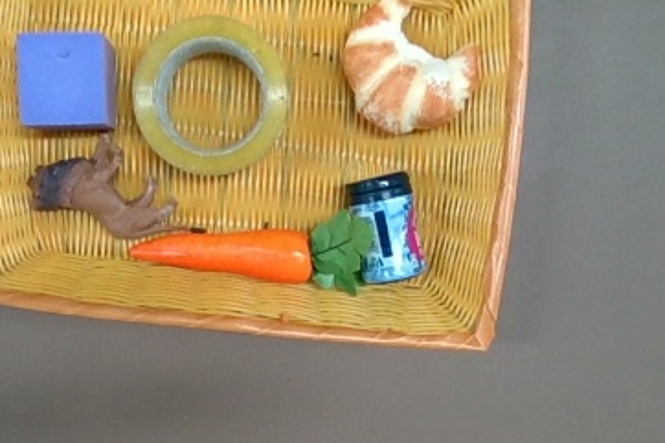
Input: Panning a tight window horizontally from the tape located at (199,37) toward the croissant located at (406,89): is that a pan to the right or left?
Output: right
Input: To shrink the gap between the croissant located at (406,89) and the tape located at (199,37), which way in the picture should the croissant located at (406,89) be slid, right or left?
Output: left
